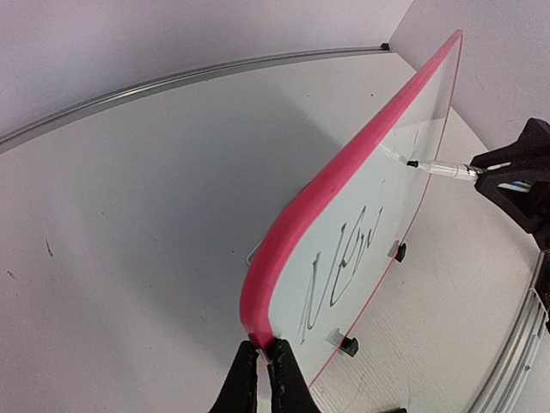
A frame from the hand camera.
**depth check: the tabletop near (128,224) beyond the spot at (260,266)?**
yes

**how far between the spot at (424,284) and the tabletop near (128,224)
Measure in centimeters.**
That's roughly 42.0 centimeters.

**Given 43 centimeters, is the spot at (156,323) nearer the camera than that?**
yes

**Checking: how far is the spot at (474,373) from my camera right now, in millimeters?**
Estimated at 327 millimeters.

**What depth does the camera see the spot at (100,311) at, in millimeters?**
Roughly 268 millimeters.

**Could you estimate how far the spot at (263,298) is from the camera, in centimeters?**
About 6.6 centimeters.

